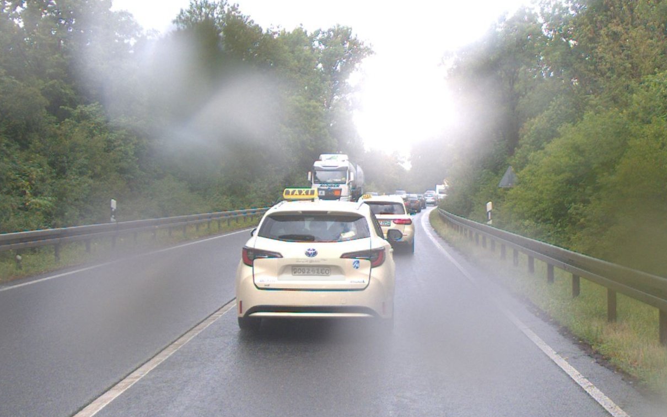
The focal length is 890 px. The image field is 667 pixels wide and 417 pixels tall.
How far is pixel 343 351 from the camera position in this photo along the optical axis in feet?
30.0

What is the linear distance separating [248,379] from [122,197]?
2231 cm

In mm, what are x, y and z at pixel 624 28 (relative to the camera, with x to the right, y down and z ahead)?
(10747, -6328, 32365)

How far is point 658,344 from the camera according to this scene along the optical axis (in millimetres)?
8451

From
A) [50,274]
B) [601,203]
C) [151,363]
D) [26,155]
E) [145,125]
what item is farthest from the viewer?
[145,125]

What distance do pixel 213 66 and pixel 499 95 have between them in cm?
1759

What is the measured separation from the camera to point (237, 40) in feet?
196

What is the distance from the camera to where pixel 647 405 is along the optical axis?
6844 mm

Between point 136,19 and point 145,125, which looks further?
point 136,19

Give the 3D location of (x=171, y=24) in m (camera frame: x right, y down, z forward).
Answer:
(-10.55, -11.45, 58.45)

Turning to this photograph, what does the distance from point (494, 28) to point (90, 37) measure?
23.5 m

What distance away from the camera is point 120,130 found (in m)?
36.7

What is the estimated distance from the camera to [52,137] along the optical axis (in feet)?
95.6

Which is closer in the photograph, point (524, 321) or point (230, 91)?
point (524, 321)

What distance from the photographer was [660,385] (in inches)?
270

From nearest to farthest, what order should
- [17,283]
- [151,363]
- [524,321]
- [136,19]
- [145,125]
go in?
1. [151,363]
2. [524,321]
3. [17,283]
4. [145,125]
5. [136,19]

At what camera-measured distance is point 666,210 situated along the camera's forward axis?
17.5 meters

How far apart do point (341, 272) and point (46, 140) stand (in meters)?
21.0

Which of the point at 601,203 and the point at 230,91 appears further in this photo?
the point at 230,91

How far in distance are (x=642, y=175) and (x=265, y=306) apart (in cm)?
1063

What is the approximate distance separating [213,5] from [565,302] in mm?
48186

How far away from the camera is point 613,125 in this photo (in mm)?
22694

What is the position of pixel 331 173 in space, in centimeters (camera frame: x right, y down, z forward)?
(-16, -227, 6027)
